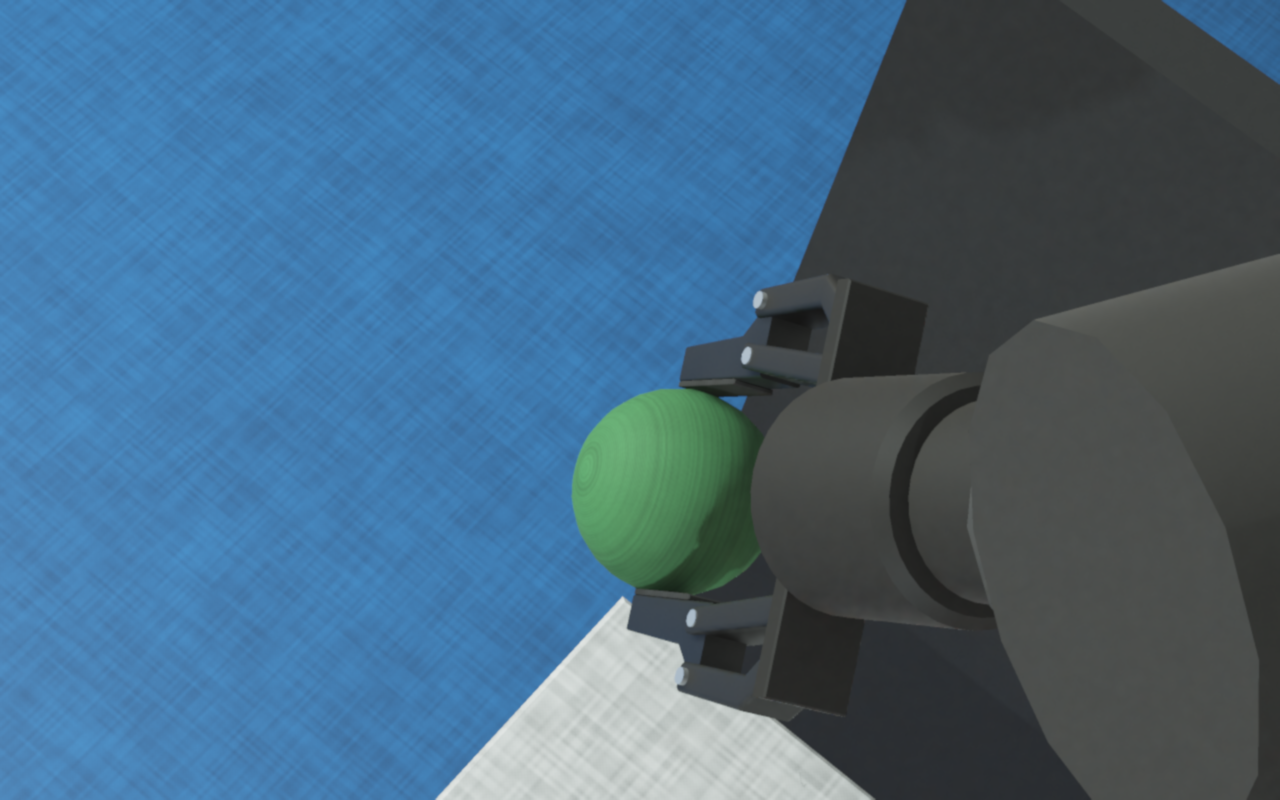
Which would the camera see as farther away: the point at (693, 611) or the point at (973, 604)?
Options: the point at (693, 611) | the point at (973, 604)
the point at (693, 611)
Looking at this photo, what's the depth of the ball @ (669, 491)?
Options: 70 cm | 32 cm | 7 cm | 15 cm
70 cm
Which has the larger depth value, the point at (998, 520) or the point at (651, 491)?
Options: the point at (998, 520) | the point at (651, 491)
the point at (651, 491)
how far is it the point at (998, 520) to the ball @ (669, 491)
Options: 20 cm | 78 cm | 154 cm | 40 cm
20 cm
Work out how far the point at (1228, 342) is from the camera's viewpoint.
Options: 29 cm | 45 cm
45 cm
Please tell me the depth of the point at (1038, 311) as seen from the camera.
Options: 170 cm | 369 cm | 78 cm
78 cm
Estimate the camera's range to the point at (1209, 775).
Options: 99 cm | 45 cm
45 cm
